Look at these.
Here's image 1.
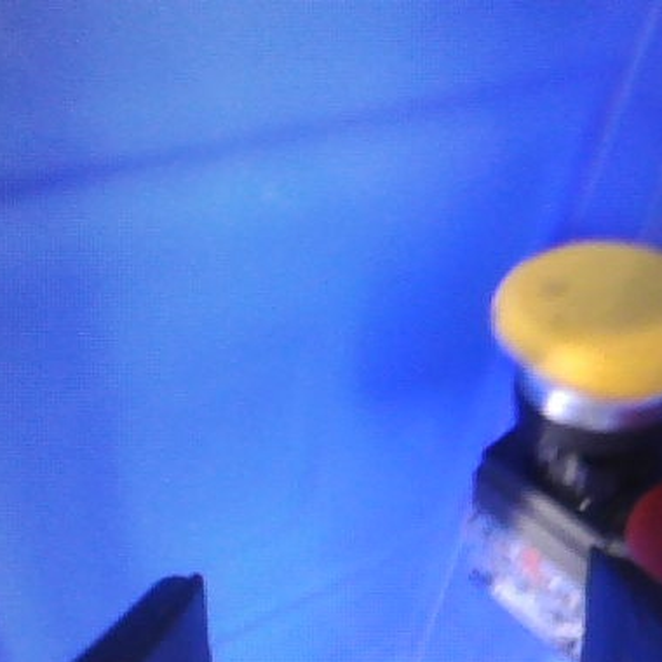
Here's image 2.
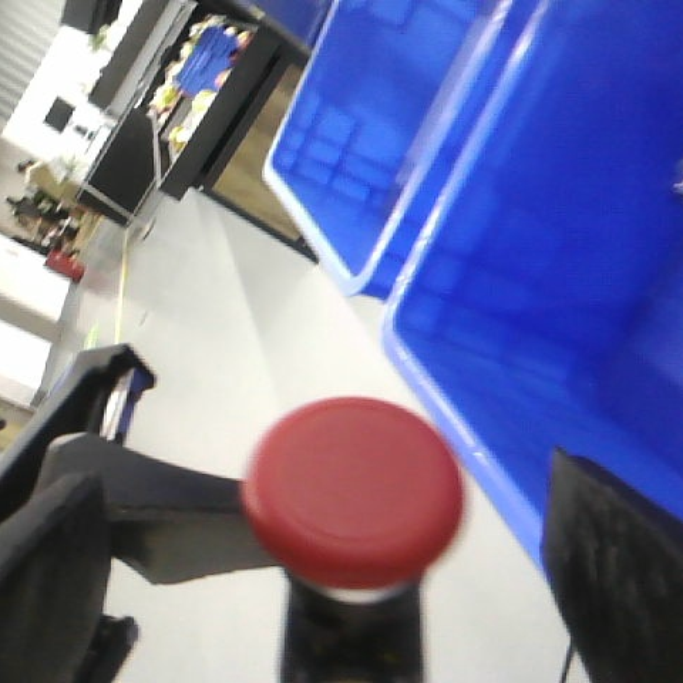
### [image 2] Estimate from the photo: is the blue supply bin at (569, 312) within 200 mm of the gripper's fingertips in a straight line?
No

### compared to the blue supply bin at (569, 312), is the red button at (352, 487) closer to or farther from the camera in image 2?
closer

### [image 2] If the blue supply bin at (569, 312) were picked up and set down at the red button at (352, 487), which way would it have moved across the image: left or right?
left

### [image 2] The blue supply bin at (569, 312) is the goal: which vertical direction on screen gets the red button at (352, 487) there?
up

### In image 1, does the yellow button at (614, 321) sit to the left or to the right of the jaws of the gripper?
right

